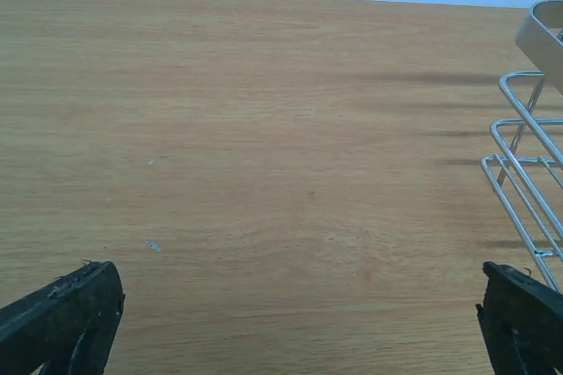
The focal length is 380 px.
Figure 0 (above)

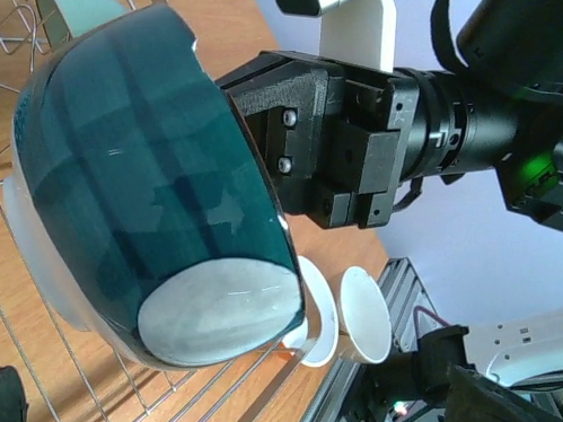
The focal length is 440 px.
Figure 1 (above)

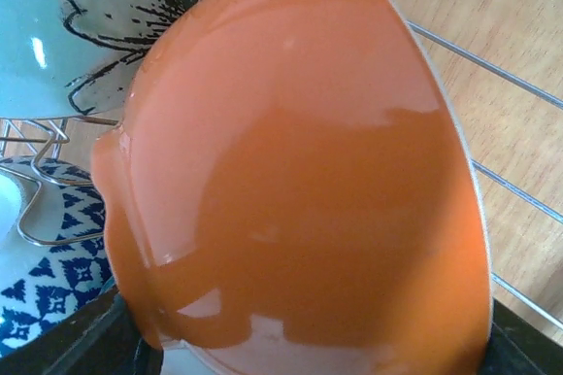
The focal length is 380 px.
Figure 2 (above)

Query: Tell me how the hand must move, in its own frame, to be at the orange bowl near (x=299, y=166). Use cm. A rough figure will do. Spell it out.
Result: Right zero centimetres; up four centimetres; back two centimetres.
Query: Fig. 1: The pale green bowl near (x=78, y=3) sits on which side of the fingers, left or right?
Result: Left.
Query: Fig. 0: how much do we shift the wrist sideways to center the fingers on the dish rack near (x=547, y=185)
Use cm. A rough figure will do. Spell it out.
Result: Right sixteen centimetres.
